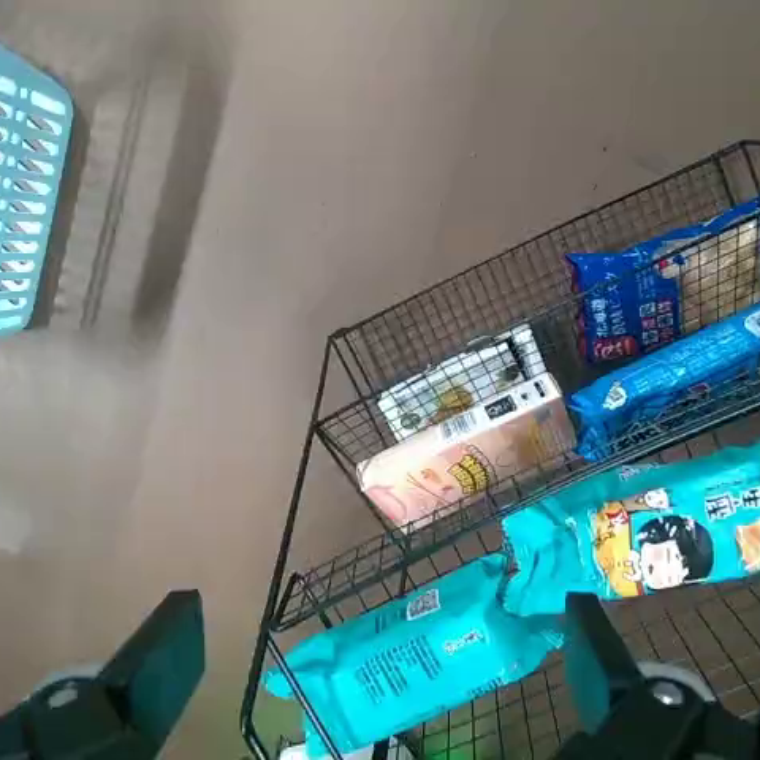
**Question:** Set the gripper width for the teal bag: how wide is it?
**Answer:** 1.9 inches, roughly.

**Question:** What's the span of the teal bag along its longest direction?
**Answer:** About 3.7 inches, I think.

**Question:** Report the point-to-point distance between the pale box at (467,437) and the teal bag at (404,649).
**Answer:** 7.4 inches

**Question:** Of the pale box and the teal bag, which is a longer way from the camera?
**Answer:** The pale box, it's more distant.

